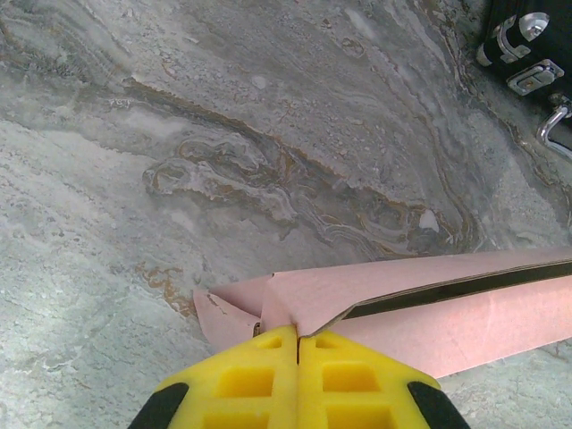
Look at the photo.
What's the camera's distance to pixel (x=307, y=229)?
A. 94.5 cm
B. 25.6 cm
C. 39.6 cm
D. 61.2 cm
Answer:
B.
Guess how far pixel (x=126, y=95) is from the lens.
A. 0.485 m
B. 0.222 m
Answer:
B.
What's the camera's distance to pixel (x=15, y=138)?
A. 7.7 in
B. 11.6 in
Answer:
A.
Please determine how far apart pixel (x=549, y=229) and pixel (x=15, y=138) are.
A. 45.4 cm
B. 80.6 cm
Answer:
A.
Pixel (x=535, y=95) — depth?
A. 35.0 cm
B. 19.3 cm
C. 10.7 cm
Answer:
A.
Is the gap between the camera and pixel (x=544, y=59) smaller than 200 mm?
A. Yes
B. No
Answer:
B.
